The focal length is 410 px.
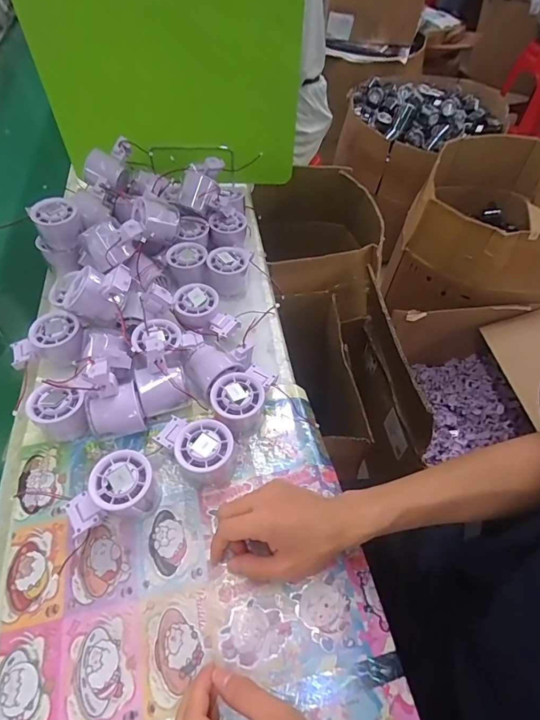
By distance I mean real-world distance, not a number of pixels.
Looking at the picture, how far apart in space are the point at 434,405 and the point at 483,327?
0.26 m

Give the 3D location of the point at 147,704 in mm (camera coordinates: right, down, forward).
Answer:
(-100, 282, 326)

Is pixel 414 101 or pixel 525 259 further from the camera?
pixel 414 101

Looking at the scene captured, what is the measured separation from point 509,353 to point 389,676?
867 mm

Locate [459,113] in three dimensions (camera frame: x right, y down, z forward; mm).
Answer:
(568, -738, 1247)

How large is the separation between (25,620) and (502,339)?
3.537 ft

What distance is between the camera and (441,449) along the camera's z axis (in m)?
1.14

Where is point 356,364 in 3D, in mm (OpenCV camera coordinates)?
(222, 13, 1051)

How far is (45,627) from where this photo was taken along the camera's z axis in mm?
354

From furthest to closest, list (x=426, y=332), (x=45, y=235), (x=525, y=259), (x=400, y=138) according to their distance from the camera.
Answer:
(x=400, y=138) > (x=426, y=332) > (x=525, y=259) > (x=45, y=235)

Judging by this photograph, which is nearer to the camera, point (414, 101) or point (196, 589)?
point (196, 589)

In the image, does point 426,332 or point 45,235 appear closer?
point 45,235

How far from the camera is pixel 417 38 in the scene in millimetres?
1529

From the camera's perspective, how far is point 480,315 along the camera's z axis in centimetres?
103.6

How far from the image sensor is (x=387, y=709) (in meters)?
0.33

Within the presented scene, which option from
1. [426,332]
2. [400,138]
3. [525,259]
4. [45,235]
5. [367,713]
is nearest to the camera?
[367,713]

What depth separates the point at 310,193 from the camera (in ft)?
3.67

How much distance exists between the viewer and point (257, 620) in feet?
1.20

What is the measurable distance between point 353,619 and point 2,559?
34.2 centimetres

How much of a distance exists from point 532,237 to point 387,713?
932 millimetres

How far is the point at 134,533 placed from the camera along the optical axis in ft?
1.33

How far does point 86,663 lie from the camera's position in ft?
1.12

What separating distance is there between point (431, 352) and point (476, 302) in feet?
0.59
